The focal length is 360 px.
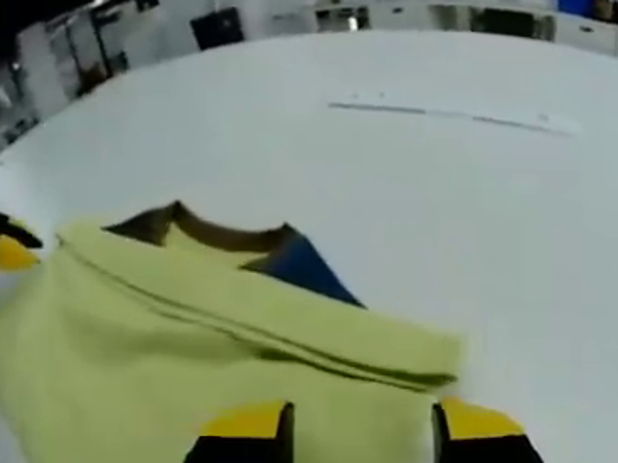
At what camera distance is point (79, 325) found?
215mm

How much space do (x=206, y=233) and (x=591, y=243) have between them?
269 mm

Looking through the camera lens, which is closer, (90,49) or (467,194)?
(467,194)

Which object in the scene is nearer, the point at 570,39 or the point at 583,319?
the point at 583,319

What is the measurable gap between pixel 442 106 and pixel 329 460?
1.225ft

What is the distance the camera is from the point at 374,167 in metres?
0.293

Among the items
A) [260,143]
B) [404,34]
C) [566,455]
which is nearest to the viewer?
[566,455]

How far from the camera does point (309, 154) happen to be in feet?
1.102

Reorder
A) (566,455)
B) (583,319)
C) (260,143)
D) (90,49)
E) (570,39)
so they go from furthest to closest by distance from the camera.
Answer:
(90,49)
(570,39)
(260,143)
(583,319)
(566,455)

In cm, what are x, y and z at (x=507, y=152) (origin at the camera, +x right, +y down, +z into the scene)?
(17.4, -7.3, 27.8)

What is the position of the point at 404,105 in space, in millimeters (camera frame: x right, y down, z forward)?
(109, -150, 391)

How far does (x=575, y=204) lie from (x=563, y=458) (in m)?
0.186

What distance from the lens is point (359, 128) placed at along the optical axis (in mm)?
362

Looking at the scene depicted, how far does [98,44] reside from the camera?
5.382 m

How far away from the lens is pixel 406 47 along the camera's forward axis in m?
0.652

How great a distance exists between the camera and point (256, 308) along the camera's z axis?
17.8 cm

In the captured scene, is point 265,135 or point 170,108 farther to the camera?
point 170,108

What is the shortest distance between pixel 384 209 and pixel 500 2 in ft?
7.245

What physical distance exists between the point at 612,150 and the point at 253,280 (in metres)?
0.350

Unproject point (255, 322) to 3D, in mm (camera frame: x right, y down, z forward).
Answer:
(-27, 44, 172)

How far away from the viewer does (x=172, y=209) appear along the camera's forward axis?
0.285 meters

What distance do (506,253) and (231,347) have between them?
164 mm

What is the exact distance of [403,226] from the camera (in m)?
0.229
